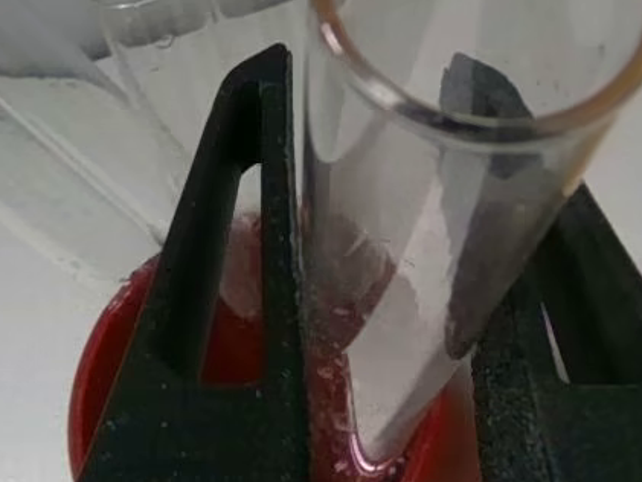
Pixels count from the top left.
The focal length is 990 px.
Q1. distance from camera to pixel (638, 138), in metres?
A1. 0.295 meters

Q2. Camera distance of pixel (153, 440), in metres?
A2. 0.080 meters

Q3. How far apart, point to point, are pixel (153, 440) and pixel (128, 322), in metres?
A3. 0.150 meters

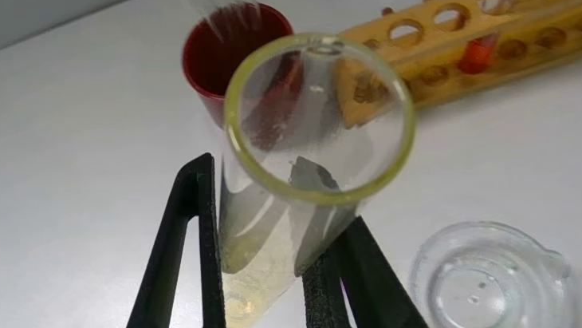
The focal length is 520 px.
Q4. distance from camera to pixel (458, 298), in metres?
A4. 0.371 meters

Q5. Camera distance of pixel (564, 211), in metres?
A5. 0.386 meters

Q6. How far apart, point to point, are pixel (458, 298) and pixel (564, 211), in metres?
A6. 0.095 meters

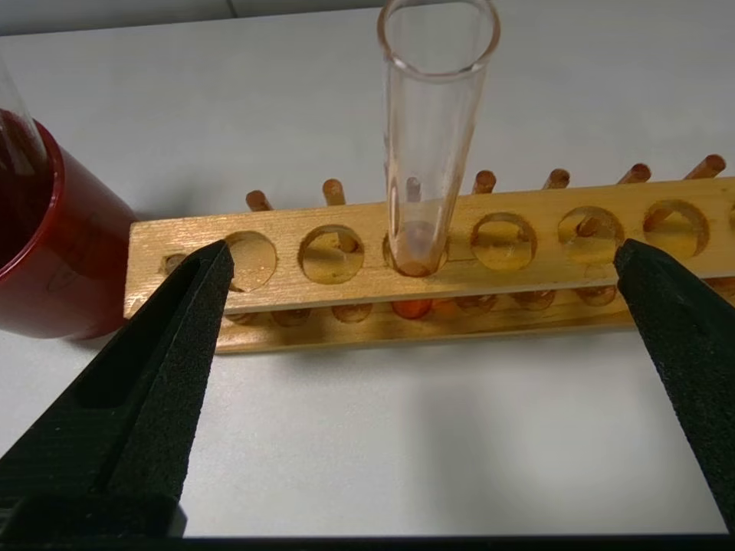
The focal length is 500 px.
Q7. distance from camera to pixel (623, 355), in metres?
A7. 0.234 meters

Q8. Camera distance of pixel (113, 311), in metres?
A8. 0.239 meters

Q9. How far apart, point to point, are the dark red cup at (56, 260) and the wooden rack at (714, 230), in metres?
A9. 0.235 meters

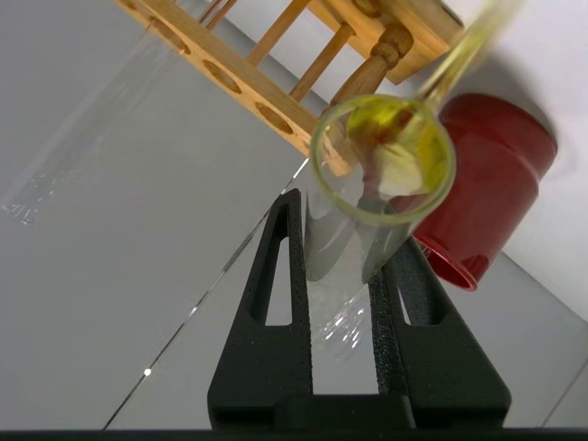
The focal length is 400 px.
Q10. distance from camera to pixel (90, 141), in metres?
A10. 0.369 meters

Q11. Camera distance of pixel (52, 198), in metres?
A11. 0.368 meters

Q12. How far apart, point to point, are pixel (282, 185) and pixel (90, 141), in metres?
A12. 0.184 meters

